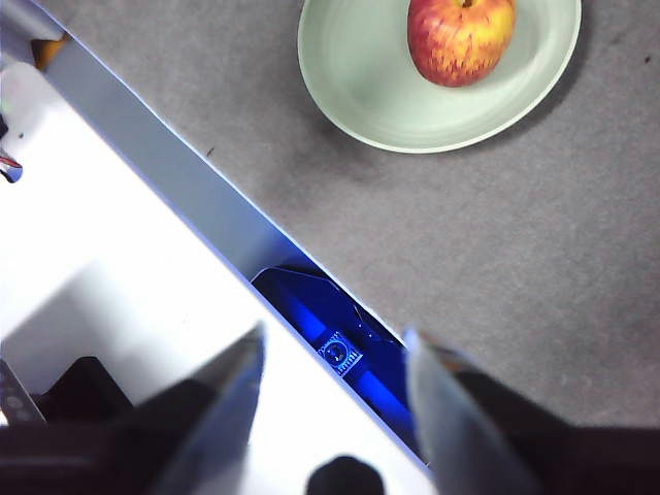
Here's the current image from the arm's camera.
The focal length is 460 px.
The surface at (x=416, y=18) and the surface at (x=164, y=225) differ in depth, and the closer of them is the surface at (x=416, y=18).
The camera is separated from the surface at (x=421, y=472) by 0.307 m.
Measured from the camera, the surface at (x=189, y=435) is 0.077 m away.
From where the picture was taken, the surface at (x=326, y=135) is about 0.368 m away.
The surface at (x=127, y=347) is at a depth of 0.383 m.
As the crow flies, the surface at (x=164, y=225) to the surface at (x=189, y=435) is 0.338 m.
